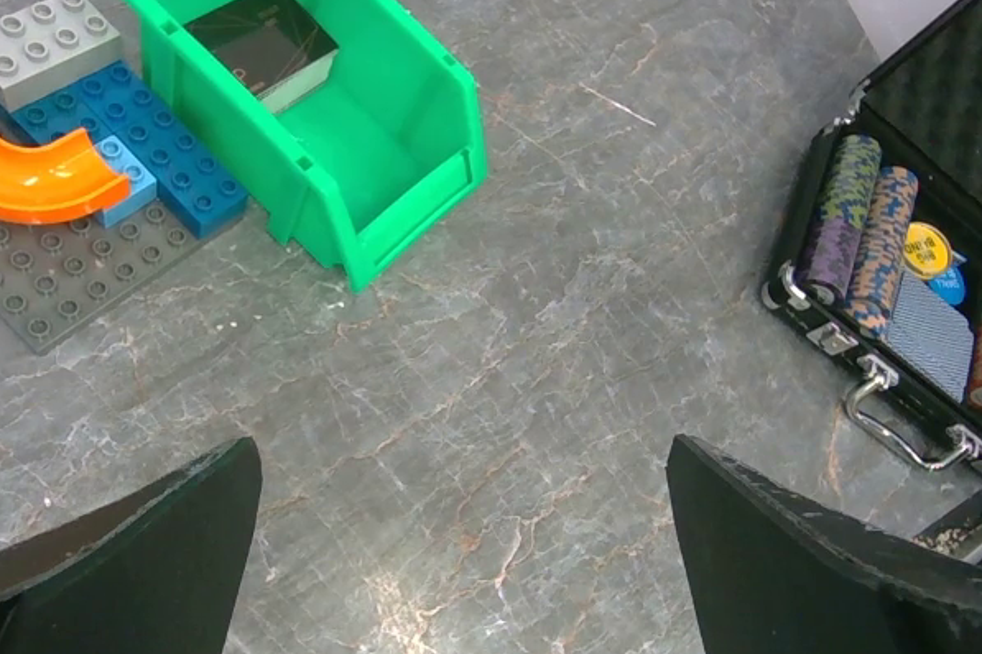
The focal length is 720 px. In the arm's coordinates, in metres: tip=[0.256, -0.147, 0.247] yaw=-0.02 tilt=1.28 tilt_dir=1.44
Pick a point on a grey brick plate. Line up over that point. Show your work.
Grey brick plate: at (28, 273)
Where the gripper would land: (292, 566)
Error right in the image ≈ -0.140 m
Error up in the image ≈ 0.128 m
Image right, in the arm's axes = (cos(yaw), sin(yaw)) = (cos(-0.02), sin(-0.02)) = (1.000, -0.020)
Image up, in the arm's axes = (-sin(yaw), cos(yaw)) = (0.020, 1.000)
Move = error right × image right + error up × image up = -0.140 × (1.000, -0.020) + 0.128 × (0.020, 1.000) = (-0.137, 0.131) m
New position = tip + move = (0.256, -0.147) + (-0.137, 0.131) = (0.119, -0.016) m
Distance to move = √((-0.137)² + 0.131²) = 0.190 m
Already lined up (within 0.02 m)? 0.190 ≥ 0.02, so no
